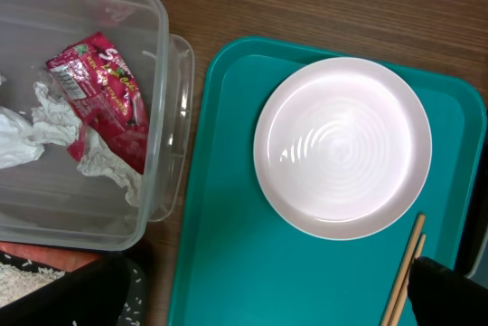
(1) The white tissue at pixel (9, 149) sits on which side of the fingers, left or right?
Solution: left
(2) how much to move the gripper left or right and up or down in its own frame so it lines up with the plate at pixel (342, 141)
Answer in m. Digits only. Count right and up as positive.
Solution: (+0.078, -0.045)
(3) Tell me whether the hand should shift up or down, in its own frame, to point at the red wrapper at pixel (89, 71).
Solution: up
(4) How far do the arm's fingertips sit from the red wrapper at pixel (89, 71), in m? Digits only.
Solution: 0.269
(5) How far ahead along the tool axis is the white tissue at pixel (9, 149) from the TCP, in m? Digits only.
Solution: 0.184
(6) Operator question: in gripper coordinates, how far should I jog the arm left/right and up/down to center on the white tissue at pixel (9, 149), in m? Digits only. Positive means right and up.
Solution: (-0.249, -0.038)
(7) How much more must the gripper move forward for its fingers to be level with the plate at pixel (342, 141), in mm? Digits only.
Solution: 224
